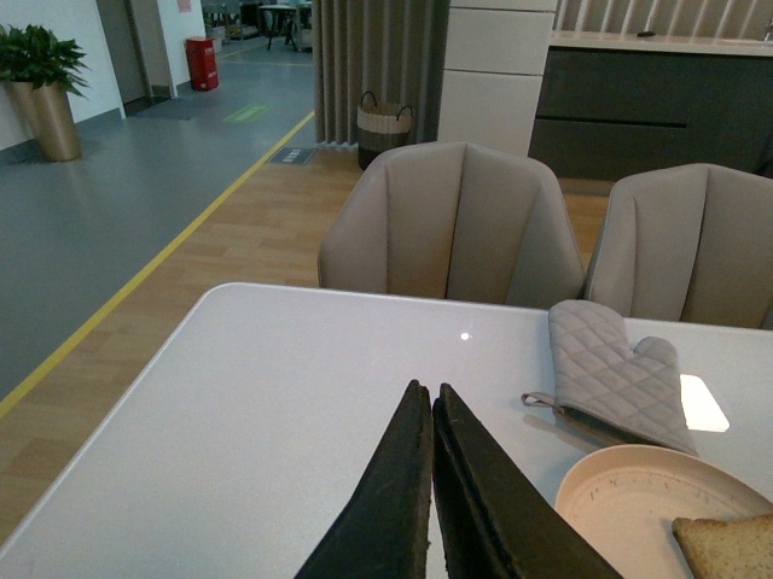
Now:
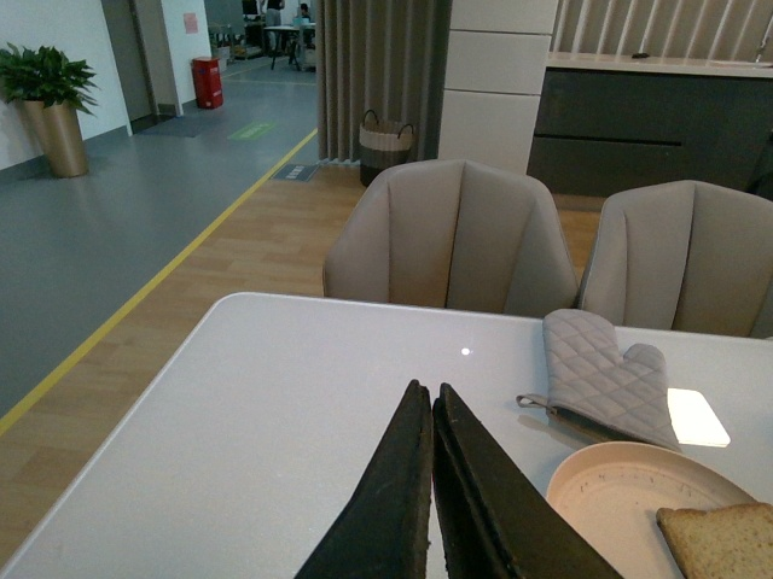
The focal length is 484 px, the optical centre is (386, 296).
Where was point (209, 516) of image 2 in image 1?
[194, 527]
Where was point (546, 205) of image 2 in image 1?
[551, 189]
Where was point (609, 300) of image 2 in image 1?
[617, 290]
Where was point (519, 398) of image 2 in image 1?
[525, 397]
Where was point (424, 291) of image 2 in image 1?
[423, 280]
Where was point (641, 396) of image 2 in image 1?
[654, 394]
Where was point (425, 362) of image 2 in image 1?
[425, 357]
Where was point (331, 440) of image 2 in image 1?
[325, 442]
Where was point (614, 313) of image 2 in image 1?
[622, 303]
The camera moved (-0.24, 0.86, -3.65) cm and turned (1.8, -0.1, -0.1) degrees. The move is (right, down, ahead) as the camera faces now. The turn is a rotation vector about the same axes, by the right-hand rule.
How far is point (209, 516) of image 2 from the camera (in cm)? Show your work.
Same point in image 1: (194, 527)
Lens distortion: small
Without the rotation = (194, 527) rotated by (-1.8, 0.1, 0.1) degrees = (192, 545)
Parallax in y = 545 - 516 = 29 px
Pixels from centre = 545 - 296 = 249 px
Depth = (focal length * move down - pixels from centre * move ahead) / parallax = (484 * 0.86 - 249 * (-3.65)) / 29 = (416.24 - (-908.85)) / 29 = 1325.09 / 29 = 45.7 cm
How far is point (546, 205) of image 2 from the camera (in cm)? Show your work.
Same point in image 1: (551, 189)
Lens distortion: small
Without the rotation = (551, 189) rotated by (-1.8, 0.1, 0.1) degrees = (551, 205)
Parallax in x = 551 - 546 = 5 px, too small to triangulate
Depth by eye: about 84.9 cm
